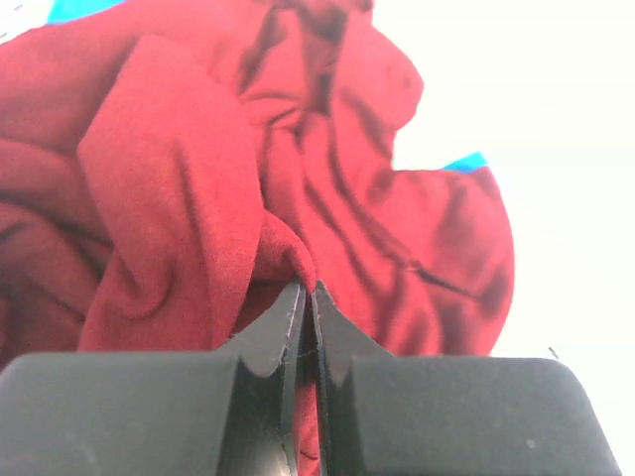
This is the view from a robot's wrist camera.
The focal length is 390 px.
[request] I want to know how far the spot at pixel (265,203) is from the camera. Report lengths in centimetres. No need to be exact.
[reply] Depth: 17 centimetres.
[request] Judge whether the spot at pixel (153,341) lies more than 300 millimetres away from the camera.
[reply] no
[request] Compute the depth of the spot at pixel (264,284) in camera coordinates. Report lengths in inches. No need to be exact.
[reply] Its depth is about 6 inches.
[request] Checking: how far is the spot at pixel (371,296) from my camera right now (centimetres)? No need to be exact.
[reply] 18 centimetres or so.
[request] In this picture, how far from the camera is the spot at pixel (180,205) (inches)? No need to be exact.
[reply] The camera is 5 inches from the spot at pixel (180,205).
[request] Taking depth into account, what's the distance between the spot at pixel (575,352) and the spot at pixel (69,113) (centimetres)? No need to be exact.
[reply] Around 42 centimetres.
